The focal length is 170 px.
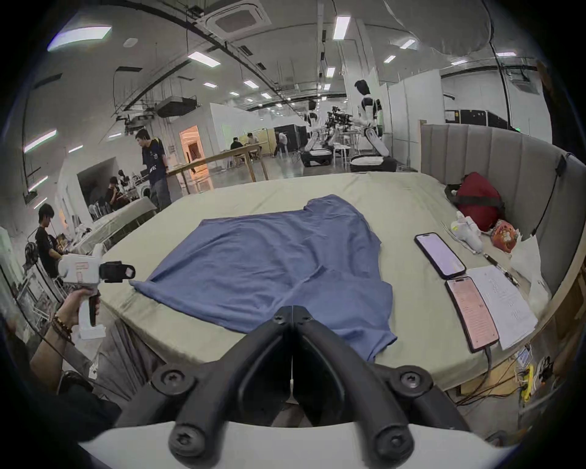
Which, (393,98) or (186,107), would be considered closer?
(393,98)

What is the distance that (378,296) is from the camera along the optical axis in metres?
0.261

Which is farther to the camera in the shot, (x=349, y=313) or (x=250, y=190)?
(x=250, y=190)

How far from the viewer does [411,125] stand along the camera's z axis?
221.1 cm

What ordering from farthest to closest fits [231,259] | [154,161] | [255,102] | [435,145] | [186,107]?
[255,102] → [186,107] → [154,161] → [435,145] → [231,259]

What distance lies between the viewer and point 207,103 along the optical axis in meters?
5.167

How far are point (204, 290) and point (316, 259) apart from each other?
0.263 meters

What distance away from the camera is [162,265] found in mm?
452

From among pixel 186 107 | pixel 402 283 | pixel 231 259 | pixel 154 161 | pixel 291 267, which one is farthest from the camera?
pixel 186 107

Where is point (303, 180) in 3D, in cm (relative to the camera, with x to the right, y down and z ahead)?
(6.4, -34.6, 106.6)

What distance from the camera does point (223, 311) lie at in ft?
0.934

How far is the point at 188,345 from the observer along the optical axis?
0.234 m

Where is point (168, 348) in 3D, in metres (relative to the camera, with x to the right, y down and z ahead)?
(-0.240, 0.219, 0.229)

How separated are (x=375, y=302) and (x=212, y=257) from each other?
0.420 m

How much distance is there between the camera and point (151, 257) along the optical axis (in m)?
0.525

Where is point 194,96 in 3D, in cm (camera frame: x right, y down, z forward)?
(-422.3, -592.1, 507.5)

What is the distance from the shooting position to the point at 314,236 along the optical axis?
46.2cm

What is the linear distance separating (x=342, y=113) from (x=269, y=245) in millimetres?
2310

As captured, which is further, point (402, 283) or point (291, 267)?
point (291, 267)

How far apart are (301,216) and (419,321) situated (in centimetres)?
45.9

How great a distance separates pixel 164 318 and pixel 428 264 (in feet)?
1.978

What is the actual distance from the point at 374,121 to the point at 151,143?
10.282ft

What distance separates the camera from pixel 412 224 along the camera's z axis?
1.481ft
